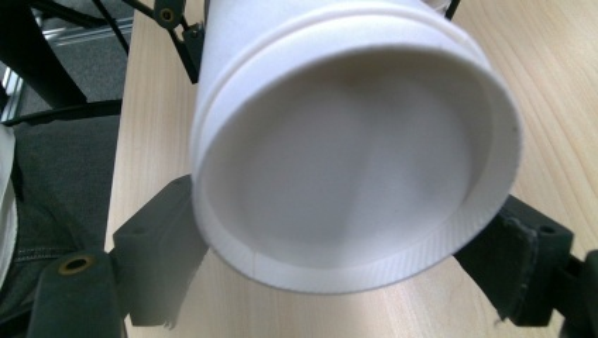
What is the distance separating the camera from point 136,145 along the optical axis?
0.877ft

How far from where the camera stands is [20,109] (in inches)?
43.22

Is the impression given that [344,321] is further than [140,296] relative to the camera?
Yes

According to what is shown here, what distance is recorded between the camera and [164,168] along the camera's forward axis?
0.840 ft

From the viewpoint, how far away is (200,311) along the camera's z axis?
208 millimetres

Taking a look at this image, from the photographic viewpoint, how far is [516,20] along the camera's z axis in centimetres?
29.7

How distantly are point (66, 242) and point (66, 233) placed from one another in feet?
0.03

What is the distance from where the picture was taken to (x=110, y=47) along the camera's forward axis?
123.0 centimetres

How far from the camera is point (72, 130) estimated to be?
0.35 m

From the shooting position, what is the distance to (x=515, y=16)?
30.0 cm

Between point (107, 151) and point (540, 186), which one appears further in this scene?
point (107, 151)

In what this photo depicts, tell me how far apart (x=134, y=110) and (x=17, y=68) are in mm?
307

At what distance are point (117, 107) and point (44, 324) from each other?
50.7 centimetres

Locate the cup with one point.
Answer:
(353, 162)

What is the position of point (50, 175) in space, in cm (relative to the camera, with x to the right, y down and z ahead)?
(-26.8, 0.7, 32.8)

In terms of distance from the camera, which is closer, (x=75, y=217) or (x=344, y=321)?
(x=344, y=321)

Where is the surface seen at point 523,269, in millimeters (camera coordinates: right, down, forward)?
(51, 23, 69)

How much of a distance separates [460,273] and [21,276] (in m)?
0.40
